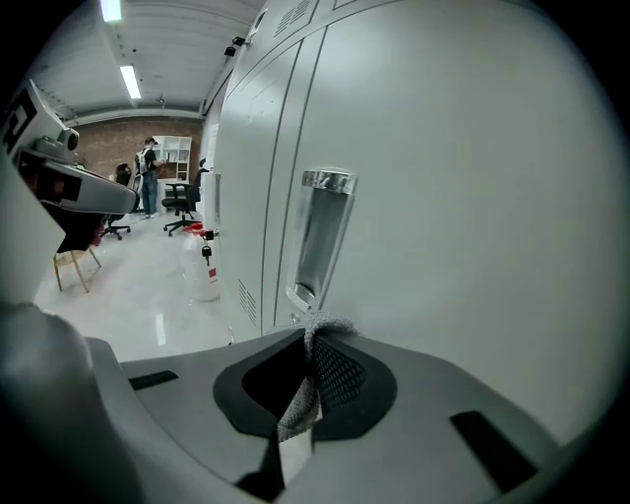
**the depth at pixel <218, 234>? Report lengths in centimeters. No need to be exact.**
31 cm

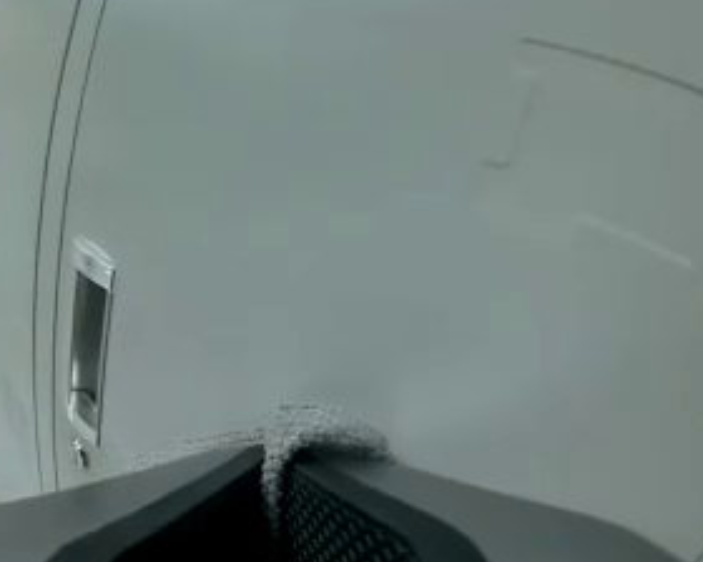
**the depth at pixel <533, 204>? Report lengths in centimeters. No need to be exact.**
7 cm

